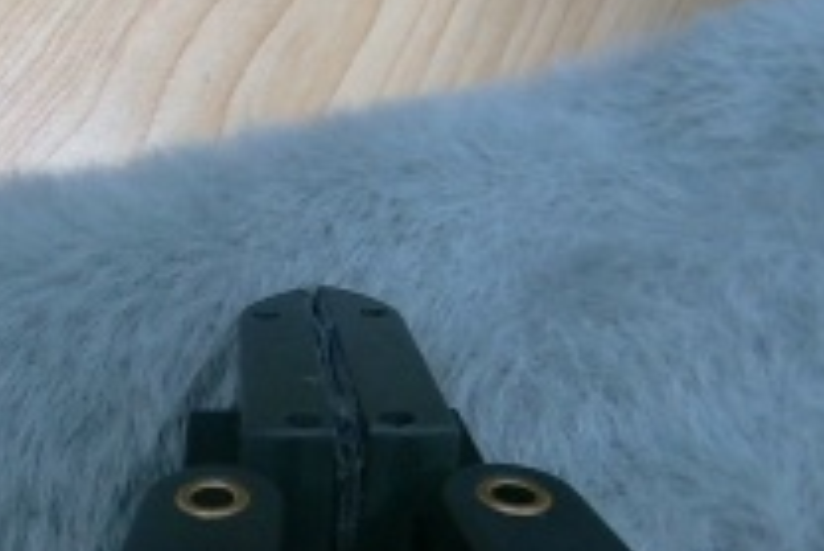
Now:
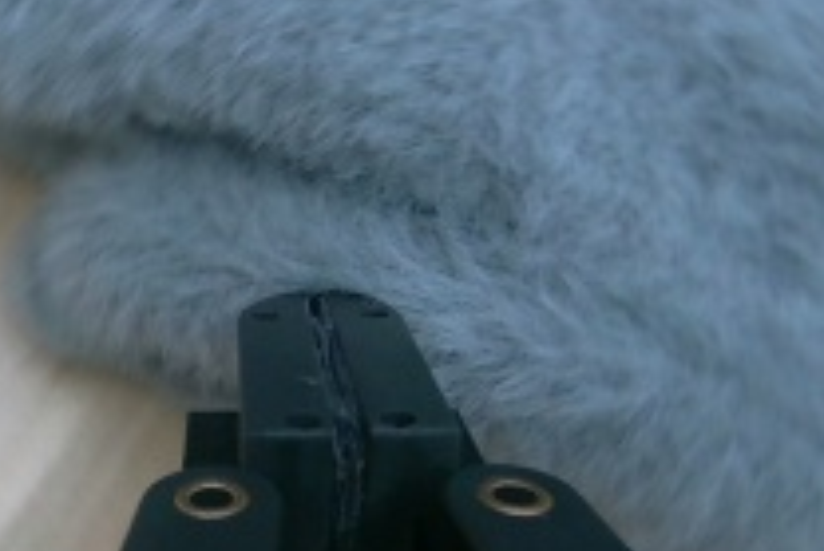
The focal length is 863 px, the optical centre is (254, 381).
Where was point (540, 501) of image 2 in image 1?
on the gripper
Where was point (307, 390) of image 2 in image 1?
on the gripper
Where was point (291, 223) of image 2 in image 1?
out of view
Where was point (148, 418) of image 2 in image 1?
out of view
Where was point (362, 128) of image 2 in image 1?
hidden
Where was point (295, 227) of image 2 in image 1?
out of view
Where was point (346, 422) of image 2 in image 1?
on the gripper
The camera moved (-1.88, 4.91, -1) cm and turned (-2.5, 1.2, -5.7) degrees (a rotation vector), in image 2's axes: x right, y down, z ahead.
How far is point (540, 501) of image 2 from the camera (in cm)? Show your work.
Same point in image 1: it moves with the camera, so can't triangulate
Depth by eye ~ 7.7 cm
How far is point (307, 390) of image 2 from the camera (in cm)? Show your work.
Same point in image 1: it moves with the camera, so can't triangulate
Depth by eye ~ 9.2 cm
